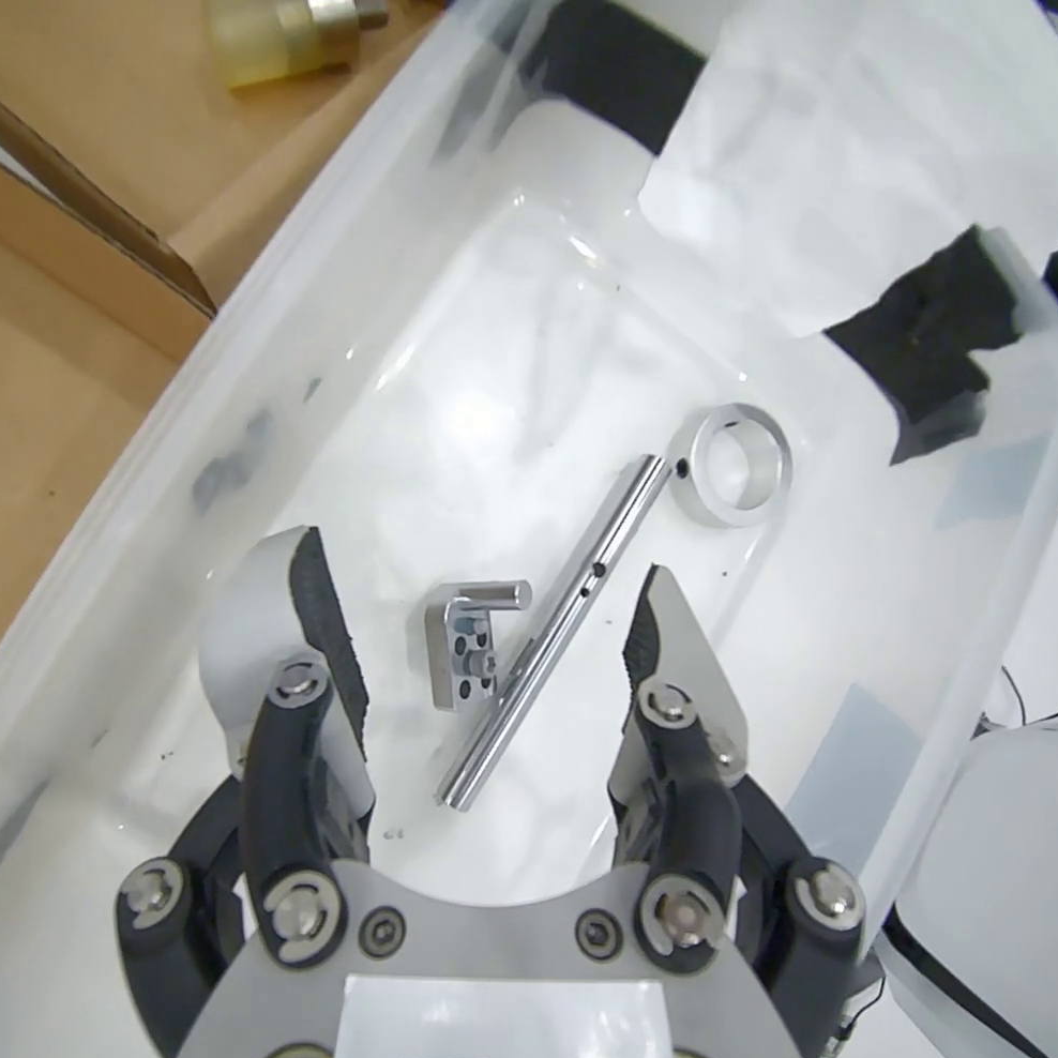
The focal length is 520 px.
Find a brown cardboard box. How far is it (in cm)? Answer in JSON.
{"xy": [115, 107], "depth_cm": 15.1}
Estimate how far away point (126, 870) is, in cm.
15.9
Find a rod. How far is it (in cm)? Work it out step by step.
Position in the image: (643, 481)
Edge pixels: (447, 803), (657, 456)
Span in pixels = sqrt((657 - 447)^2 + (803 - 456)^2) = 406 px
True span ≈ 15.7 cm
Depth = focal length * true span / span in pixels = 520 * 15.7 / 406 = 20.1 cm
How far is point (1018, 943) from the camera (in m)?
0.222
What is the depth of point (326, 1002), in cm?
5.2
